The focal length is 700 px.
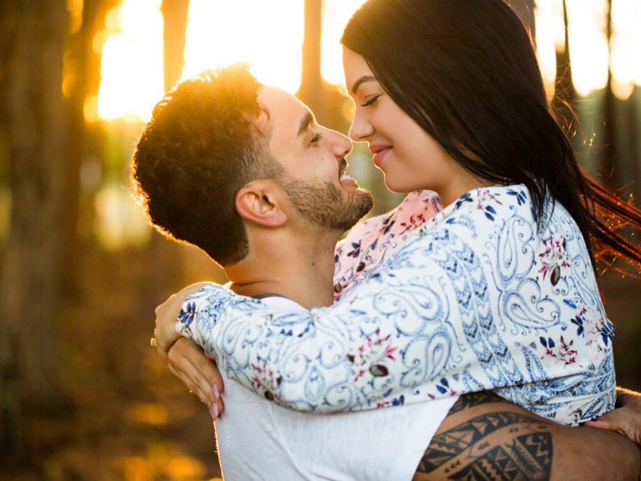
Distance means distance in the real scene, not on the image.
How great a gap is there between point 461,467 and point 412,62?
1.30 m

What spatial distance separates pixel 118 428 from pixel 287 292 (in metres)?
6.55

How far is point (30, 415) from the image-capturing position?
24.9ft

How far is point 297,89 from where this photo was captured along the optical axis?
304 inches

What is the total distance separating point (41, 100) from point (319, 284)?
5560 mm

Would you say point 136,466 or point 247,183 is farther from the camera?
point 136,466

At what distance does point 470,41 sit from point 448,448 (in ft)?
4.28

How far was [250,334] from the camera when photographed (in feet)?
6.14

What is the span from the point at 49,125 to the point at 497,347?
6.29 m

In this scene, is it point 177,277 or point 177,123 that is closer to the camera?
point 177,123

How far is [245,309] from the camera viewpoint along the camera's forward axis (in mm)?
1998

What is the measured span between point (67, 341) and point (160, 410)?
344 cm

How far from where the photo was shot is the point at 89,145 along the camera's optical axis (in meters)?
20.0

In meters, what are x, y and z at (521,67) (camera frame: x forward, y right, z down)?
(2.35, 0.67, -0.58)

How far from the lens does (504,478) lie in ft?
6.02

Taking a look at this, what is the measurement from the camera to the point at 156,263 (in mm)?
13681

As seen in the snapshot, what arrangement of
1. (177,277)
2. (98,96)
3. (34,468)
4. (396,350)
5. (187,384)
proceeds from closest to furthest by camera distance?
1. (396,350)
2. (187,384)
3. (34,468)
4. (177,277)
5. (98,96)

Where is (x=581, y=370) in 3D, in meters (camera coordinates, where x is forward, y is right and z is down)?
(2.03, 0.75, 0.38)

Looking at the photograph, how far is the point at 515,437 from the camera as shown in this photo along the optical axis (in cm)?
186

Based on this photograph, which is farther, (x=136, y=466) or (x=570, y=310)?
(x=136, y=466)

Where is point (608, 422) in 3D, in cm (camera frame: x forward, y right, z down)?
(217, 89, 56)

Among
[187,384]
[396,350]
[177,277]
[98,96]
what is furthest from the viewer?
[98,96]

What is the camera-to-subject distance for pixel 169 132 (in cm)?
250
